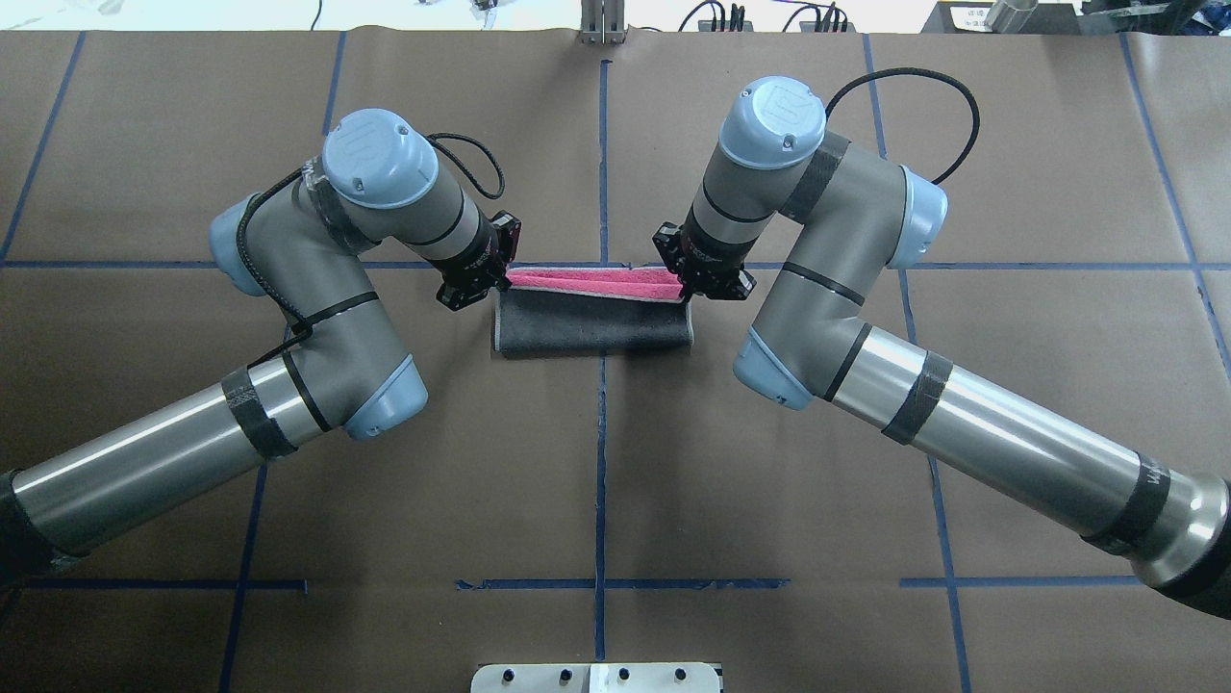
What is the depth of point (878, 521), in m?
0.79
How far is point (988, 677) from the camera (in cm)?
73.0
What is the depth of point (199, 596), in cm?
74.2
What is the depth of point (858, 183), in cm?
54.0
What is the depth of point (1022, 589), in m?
0.76
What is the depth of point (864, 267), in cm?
55.2
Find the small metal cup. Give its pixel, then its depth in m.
(1004, 16), 1.081 m
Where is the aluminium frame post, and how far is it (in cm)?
(602, 21), 98.9 cm
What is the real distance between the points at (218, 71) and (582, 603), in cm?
92.9
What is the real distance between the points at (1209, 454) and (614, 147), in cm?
84.9
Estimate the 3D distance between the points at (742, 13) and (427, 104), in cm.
54.9
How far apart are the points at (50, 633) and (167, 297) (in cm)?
40.2
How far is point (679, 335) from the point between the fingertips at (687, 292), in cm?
5.5
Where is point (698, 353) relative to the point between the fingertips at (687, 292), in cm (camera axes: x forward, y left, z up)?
1.5, -1.6, -7.7
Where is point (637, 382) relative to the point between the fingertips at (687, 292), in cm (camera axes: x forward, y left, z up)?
0.1, 6.2, -11.3
